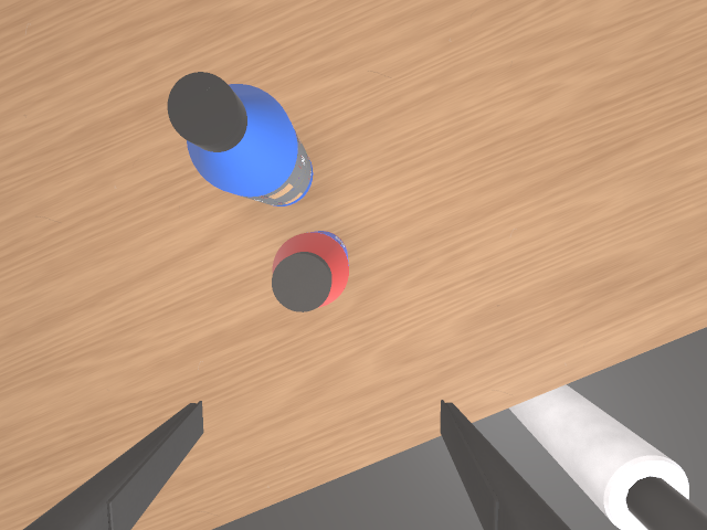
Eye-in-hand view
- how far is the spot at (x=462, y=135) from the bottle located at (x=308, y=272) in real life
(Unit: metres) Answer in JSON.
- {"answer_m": 0.223}
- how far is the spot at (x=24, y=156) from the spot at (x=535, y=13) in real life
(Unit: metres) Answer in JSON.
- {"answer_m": 0.478}
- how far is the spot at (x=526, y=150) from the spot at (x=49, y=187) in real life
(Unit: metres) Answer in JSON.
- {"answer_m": 0.444}
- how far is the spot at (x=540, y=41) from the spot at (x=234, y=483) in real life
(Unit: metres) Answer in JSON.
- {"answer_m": 0.523}
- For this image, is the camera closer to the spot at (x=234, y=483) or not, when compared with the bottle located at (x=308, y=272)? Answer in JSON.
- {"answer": false}
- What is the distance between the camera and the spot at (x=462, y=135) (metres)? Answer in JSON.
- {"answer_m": 0.296}
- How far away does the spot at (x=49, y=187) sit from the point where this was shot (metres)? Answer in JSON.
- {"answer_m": 0.292}
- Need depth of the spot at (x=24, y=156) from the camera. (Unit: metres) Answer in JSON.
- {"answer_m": 0.288}
